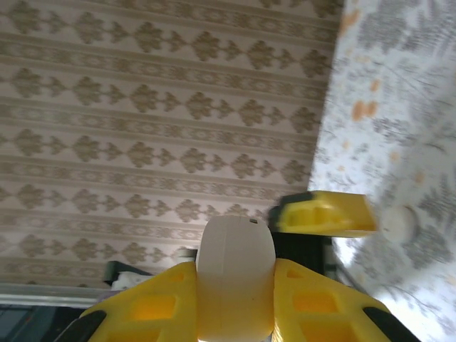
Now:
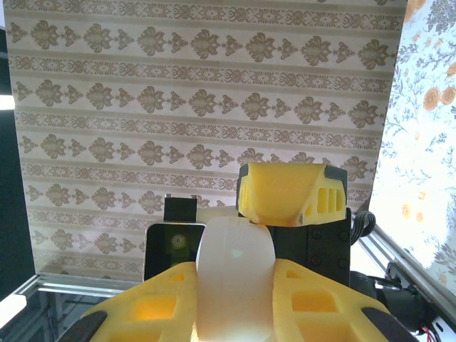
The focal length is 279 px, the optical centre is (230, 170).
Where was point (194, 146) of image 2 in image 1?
[134, 143]
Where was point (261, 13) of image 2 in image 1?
[207, 12]
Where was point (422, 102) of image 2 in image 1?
[351, 113]
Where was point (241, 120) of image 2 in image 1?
[185, 119]
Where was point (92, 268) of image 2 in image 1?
[15, 273]
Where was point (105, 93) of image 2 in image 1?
[34, 80]
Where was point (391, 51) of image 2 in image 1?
[329, 62]
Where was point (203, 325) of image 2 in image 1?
moved
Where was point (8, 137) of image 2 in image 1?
out of view
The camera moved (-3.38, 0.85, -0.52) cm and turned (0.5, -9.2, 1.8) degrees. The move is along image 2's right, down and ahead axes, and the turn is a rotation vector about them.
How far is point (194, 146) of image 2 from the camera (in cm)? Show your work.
In image 1: (134, 143)
Lens distortion: small
Without the rotation = (134, 143) rotated by (-0.5, 9.2, -1.8) degrees = (181, 149)
Parallax in x = 181 - 194 = -13 px
Pixels from centre = 181 - 230 = -49 px
Depth = (focal length * move right - pixels from centre * move ahead) / parallax = (279 * (-3.38) - (-49) * (-0.52)) / (-13) = (-943.02 - 25.48) / (-13) = -968.5 / (-13) = 74.5 cm
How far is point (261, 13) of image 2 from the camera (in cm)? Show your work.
In image 1: (207, 12)
Lens distortion: small
Without the rotation = (207, 12) rotated by (-0.5, 9.2, -1.8) degrees = (247, 16)
Parallax in x = 247 - 261 = -14 px
Pixels from centre = 247 - 230 = 17 px
Depth = (focal length * move right - pixels from centre * move ahead) / parallax = (279 * (-3.38) - 17 * (-0.52)) / (-14) = (-943.02 - (-8.84)) / (-14) = -934.18 / (-14) = 66.7 cm
